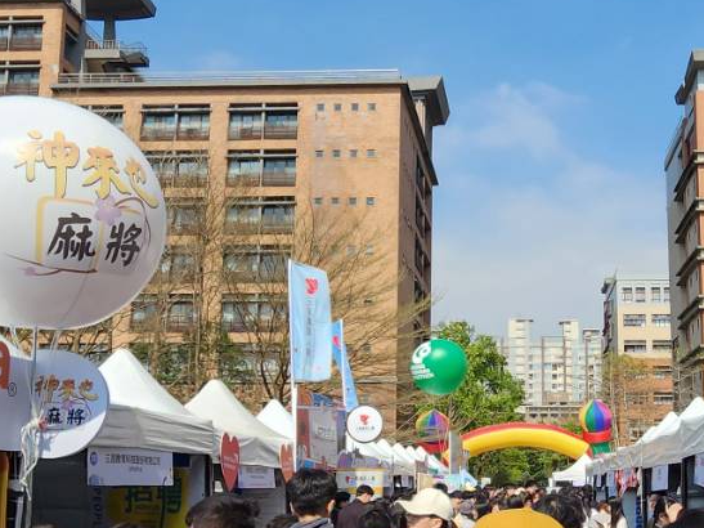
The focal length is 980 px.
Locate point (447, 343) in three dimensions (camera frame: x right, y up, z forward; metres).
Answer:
(1.60, -1.30, 15.72)

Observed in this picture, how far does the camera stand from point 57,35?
56.4 m

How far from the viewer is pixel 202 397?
11.8 m

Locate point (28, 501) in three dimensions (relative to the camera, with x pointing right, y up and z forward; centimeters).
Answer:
(-174, -134, 572)

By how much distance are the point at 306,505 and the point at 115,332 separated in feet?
84.6

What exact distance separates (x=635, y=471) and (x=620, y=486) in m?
3.05

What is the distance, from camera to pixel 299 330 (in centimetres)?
1137

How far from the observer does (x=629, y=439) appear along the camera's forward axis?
186 ft

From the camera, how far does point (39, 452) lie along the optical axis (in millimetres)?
6189

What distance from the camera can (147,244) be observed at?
5553 millimetres

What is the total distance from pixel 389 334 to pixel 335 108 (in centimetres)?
3139

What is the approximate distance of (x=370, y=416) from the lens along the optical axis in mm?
14791

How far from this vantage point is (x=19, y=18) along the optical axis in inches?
2252

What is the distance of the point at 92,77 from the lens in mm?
60102

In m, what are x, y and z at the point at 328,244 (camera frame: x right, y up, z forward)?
(-0.43, 0.43, 25.33)
